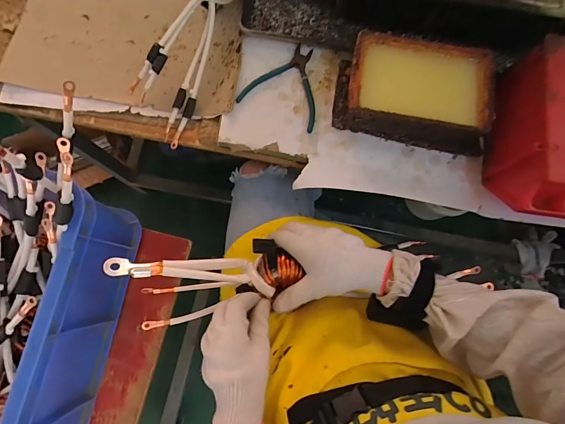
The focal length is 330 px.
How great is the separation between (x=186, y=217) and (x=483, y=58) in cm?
113.3

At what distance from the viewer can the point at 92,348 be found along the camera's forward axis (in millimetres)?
522

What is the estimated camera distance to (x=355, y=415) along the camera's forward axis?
338 mm

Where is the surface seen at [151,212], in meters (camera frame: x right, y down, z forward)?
(-0.515, 0.001, 1.322)

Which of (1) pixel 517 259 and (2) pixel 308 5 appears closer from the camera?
(2) pixel 308 5

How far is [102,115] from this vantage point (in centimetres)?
55.6

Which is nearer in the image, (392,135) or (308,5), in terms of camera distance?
(392,135)

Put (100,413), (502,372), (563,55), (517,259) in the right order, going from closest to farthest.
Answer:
(502,372) < (563,55) < (100,413) < (517,259)

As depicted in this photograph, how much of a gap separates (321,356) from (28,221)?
1.257ft

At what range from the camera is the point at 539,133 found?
1.382ft

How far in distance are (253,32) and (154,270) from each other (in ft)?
1.324

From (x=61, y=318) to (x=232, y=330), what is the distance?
214 mm

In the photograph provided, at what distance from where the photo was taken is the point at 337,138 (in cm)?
52.8

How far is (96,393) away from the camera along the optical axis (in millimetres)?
537

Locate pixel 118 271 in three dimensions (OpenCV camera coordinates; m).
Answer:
(-0.191, 0.069, 0.389)

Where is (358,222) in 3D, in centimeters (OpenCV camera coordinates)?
(27.5, 3.8, 121.6)

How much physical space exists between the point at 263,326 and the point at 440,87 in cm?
41.4

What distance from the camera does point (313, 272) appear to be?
0.413 m

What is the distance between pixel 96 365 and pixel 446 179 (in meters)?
0.629

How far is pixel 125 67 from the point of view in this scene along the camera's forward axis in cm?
57.8

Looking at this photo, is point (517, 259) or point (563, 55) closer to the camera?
point (563, 55)

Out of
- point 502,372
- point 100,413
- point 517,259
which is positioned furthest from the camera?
point 517,259

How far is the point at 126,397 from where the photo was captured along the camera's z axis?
54.3 centimetres
